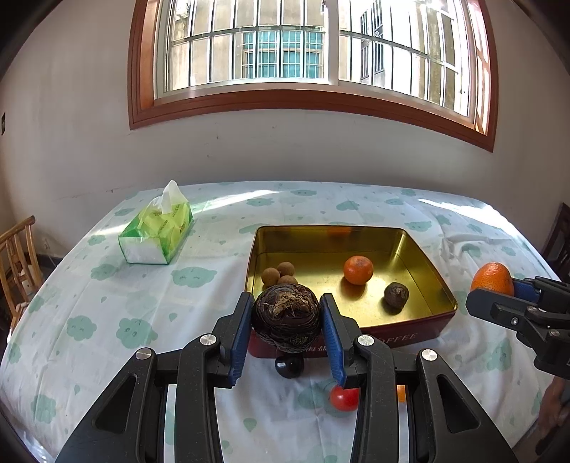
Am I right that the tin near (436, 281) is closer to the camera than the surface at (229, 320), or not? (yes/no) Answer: No
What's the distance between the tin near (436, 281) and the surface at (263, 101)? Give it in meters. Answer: 0.666 m
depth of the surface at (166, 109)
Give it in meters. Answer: 0.582 m
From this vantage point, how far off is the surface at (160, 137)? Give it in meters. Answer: 0.644 m
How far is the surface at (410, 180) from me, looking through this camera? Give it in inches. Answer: 28.4 in
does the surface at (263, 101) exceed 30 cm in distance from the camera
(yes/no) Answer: Yes
